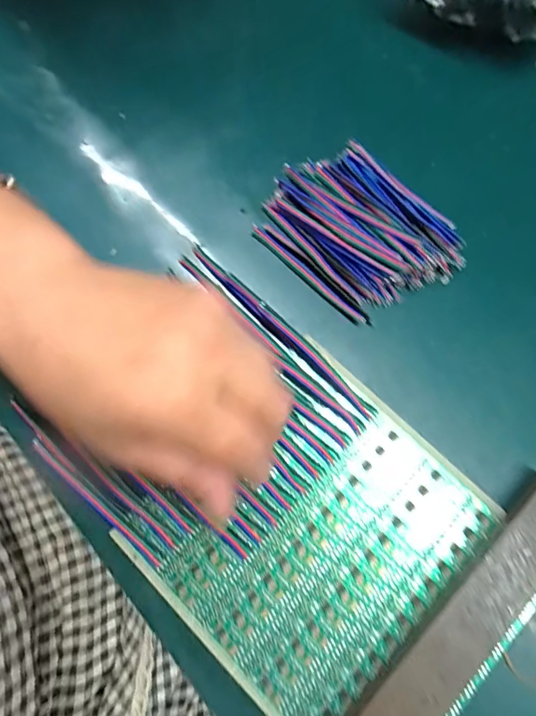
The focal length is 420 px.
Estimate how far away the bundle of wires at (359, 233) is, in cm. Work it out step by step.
Opposite edges: (284, 166), (425, 284)
Real span ≈ 12.4 cm
Span in the image = √((425 - 284)² + (284 - 166)²) = 184 px
Depth = focal length · real span / span in the image = 420 · 12.4 / 184 = 28.3 cm
